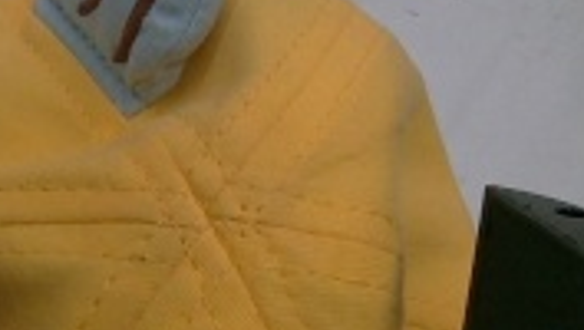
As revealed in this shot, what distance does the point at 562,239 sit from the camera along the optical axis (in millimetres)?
91

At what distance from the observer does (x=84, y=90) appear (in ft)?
0.386

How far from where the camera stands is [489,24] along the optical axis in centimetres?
28.6

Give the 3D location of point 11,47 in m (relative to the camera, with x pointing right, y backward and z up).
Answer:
(-0.053, -0.129, 0.022)

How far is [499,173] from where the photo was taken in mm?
262

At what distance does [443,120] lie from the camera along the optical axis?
0.865 feet

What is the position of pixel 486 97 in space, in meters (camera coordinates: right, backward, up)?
(0.066, -0.273, 0.024)

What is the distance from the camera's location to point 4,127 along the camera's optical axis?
0.119 metres

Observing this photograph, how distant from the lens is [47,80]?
0.398 ft

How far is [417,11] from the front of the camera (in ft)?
0.913

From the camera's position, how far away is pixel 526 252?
0.097 m
